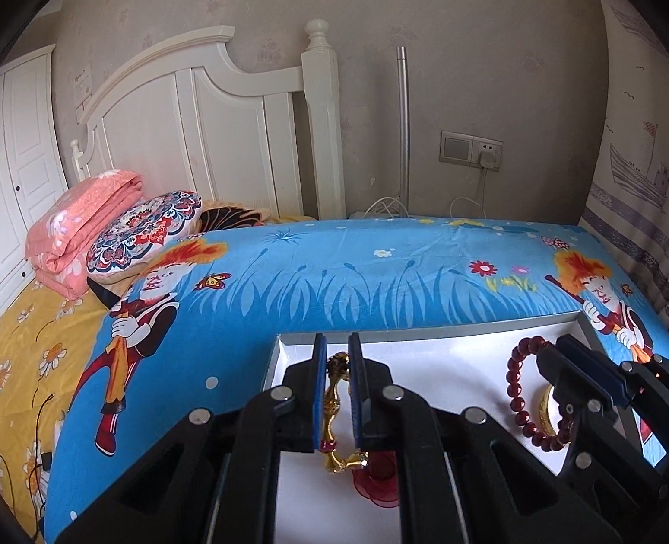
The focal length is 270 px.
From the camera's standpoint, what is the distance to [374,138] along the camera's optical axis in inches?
25.65

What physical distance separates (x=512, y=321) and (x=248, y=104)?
77.5 centimetres

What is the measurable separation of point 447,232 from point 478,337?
0.666 ft

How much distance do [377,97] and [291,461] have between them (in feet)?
2.42

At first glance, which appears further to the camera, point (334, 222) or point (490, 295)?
point (334, 222)

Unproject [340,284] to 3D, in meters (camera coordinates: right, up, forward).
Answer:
(0.007, -0.014, 0.292)

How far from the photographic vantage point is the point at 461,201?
0.69 metres

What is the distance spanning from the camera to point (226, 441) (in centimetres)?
6.5

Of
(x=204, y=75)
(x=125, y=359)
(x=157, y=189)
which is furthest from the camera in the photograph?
(x=157, y=189)

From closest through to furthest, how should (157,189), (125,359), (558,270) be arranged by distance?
(125,359) < (558,270) < (157,189)

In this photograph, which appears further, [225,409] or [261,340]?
[261,340]

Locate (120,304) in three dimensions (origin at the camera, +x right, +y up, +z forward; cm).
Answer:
(-29.9, -4.3, 28.1)

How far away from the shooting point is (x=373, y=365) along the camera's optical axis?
97 mm

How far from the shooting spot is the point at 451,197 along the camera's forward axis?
689 millimetres

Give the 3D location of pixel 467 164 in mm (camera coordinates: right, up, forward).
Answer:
(361, 293, 621)

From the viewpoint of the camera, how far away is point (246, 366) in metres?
0.21

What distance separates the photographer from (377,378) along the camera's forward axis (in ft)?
0.29

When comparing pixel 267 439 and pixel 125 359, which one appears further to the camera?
pixel 125 359

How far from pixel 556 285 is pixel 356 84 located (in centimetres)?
63.9

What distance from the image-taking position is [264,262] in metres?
0.33

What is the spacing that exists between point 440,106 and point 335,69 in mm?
281

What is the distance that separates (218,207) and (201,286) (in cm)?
55.6

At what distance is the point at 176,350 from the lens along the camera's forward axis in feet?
0.74
